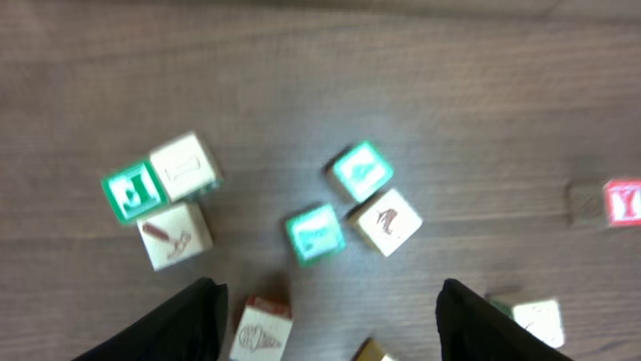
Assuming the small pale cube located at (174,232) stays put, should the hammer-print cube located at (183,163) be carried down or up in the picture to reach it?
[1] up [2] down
2
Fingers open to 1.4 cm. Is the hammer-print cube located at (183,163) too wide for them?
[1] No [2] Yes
2
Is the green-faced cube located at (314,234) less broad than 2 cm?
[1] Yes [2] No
2
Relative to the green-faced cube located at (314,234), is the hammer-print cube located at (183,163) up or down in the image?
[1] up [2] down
1
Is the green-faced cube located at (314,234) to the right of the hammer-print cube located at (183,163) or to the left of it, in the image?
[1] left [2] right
2
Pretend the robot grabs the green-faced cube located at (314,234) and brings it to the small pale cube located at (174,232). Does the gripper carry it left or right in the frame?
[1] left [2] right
1
